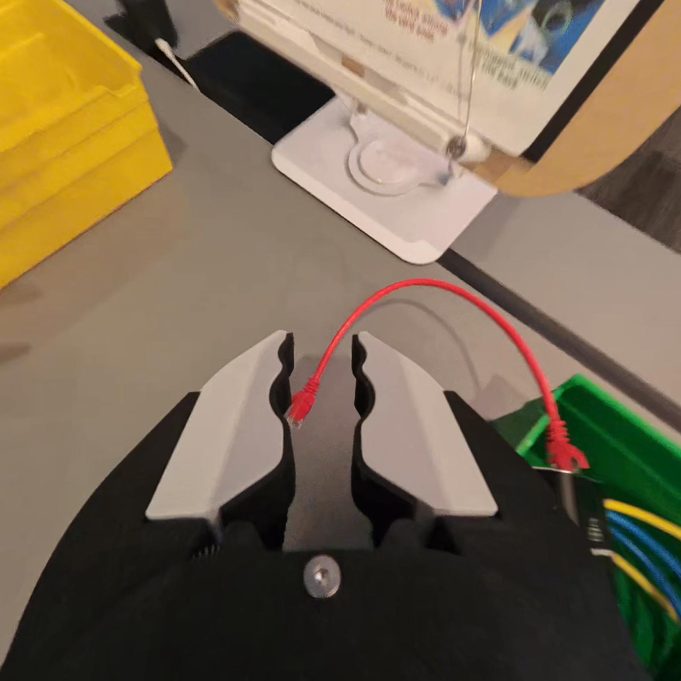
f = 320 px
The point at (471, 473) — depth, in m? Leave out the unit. 0.071
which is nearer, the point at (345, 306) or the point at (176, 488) point at (176, 488)
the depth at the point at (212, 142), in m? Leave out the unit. 0.377
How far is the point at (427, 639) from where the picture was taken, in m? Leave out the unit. 0.042
